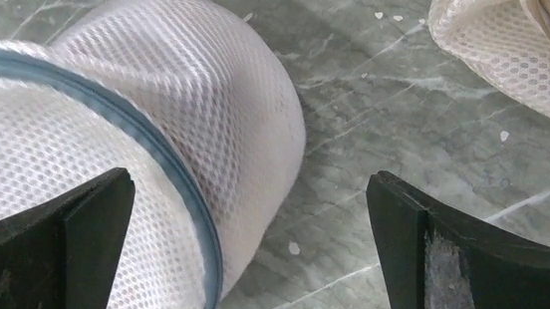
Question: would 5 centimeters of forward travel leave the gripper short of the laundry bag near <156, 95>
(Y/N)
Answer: N

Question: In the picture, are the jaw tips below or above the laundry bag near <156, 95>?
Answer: below

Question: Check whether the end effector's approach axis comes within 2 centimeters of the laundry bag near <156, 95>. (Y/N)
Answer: N

